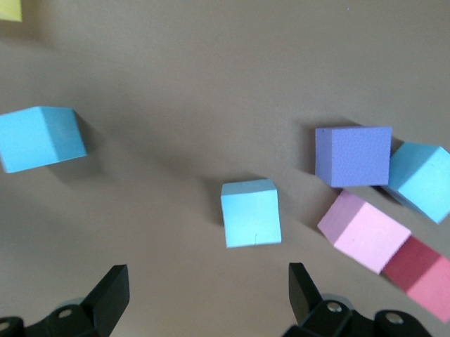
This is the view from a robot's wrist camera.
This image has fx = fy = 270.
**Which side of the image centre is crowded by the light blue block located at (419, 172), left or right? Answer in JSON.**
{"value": "right"}

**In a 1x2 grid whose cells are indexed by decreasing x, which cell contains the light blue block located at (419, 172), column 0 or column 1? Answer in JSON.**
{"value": "column 0"}

